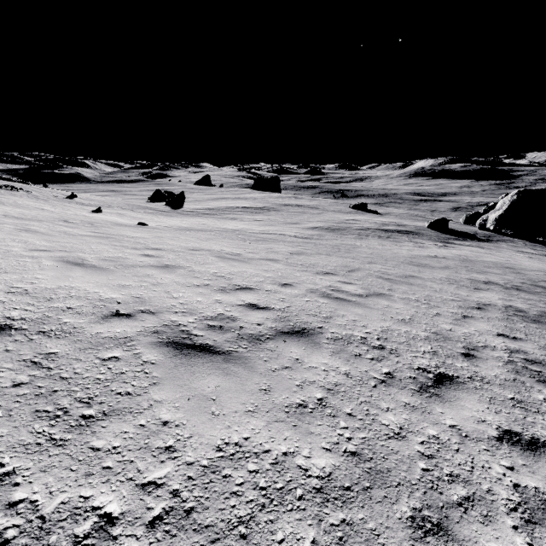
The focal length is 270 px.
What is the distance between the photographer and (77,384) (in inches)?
104

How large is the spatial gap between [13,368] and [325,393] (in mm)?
3248

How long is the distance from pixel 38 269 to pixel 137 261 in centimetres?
210

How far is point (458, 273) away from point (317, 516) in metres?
13.5

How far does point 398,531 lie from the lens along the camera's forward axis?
1.94 m

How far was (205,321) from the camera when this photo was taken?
14.7ft

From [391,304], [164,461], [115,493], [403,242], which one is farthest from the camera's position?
[403,242]

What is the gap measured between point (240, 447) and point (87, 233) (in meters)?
10.2

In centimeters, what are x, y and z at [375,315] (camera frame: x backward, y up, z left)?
(-618, -96, -233)

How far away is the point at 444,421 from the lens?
10.3ft

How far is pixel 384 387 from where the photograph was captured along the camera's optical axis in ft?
11.7

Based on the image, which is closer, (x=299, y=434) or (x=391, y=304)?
(x=299, y=434)

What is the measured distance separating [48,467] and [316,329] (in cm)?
382

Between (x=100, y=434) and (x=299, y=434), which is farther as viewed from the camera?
(x=299, y=434)

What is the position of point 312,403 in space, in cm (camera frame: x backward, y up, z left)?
(-304, -145, -44)

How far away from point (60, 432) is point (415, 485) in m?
2.94

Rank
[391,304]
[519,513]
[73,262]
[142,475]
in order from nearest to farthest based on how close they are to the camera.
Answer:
1. [142,475]
2. [519,513]
3. [73,262]
4. [391,304]

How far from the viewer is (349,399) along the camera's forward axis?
3217 mm

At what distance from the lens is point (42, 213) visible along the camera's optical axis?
545 inches

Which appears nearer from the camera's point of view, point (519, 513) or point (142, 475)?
point (142, 475)

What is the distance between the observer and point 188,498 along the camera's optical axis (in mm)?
1872

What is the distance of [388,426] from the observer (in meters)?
2.92

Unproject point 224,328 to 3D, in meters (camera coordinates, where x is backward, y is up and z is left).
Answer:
(-4.38, -0.88, 0.77)
